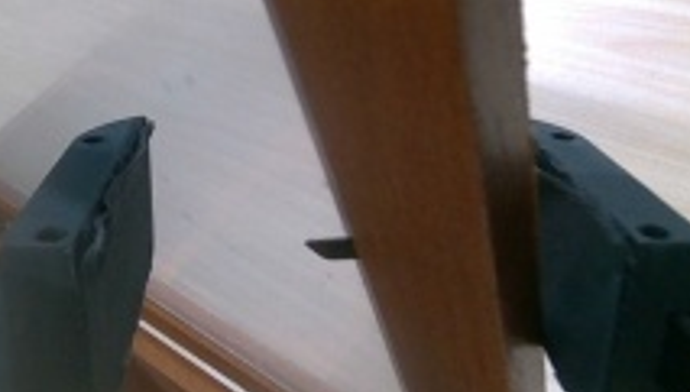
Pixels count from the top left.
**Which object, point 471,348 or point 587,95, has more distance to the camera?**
point 587,95

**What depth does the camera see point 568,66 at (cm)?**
31.9 cm

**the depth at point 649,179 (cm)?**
27.4 cm

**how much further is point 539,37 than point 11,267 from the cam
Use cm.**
26.9 cm

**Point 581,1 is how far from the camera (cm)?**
34.4 cm

